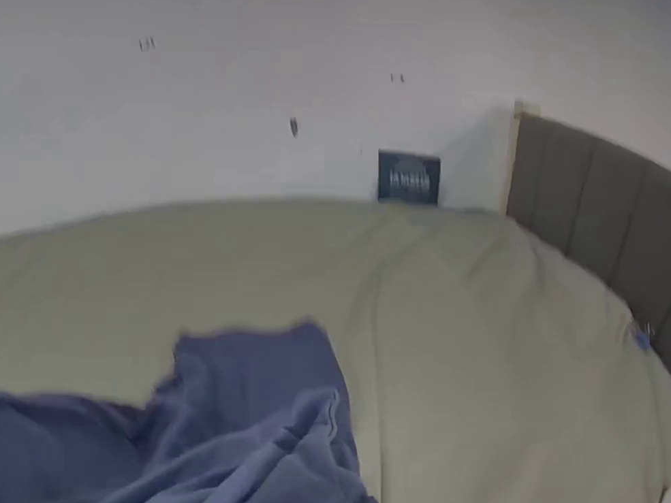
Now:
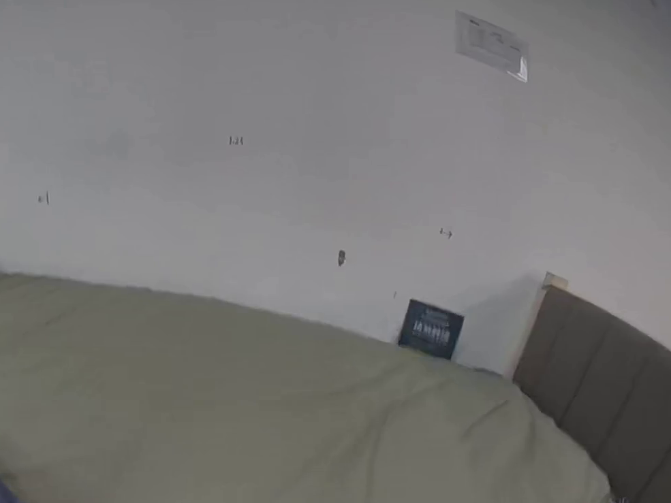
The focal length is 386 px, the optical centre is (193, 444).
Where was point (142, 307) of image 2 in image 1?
[103, 233]
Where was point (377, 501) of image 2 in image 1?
[388, 363]
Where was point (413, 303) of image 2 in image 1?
[382, 155]
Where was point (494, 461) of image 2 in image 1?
[505, 300]
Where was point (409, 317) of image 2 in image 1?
[382, 170]
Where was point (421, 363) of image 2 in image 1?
[406, 214]
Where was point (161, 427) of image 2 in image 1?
[147, 344]
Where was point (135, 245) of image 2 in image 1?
[80, 175]
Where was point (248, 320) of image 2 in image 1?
[214, 213]
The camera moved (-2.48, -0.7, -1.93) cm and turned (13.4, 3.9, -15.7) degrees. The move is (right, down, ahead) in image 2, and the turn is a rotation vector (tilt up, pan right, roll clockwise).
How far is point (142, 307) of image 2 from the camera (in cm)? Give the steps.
In image 1: (103, 233)
Lens distortion: too large to triangulate
Depth ≈ 88.6 cm
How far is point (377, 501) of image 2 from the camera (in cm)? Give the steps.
In image 1: (388, 363)
Lens distortion: too large to triangulate
Depth ≈ 40.4 cm
